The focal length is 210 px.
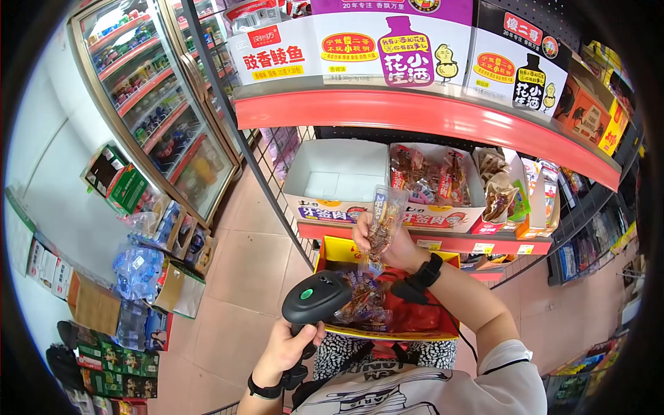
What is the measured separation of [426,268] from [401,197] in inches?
4.99

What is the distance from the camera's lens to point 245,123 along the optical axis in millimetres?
1072

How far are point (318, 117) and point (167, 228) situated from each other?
0.94 m

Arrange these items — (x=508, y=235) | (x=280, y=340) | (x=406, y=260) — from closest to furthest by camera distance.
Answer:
(x=280, y=340), (x=406, y=260), (x=508, y=235)

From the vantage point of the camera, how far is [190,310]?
0.96 meters

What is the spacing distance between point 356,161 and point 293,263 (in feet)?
2.85

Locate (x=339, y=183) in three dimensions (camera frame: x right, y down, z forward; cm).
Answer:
(2.5, -5.8, 54.0)

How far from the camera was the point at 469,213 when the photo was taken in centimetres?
35.7

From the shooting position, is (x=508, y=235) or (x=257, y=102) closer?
(x=508, y=235)

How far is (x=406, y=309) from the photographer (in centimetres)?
51.0

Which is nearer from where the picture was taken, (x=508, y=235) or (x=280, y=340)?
(x=280, y=340)

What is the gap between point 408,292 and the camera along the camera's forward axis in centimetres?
33.1

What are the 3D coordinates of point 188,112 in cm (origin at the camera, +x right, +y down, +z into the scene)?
(-157.9, -105.3, 181.7)

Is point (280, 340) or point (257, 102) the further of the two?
point (257, 102)

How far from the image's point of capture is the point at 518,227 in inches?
14.39

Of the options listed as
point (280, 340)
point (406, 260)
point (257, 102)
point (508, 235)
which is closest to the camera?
point (280, 340)

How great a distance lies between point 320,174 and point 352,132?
0.17 metres

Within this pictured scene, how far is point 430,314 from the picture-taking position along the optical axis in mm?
412

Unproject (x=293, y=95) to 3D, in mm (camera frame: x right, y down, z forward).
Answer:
(-162, -500, 853)

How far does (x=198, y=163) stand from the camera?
1269 millimetres

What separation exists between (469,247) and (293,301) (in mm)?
420

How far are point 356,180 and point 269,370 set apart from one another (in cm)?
46.1

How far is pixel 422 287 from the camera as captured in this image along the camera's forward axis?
12.63 inches
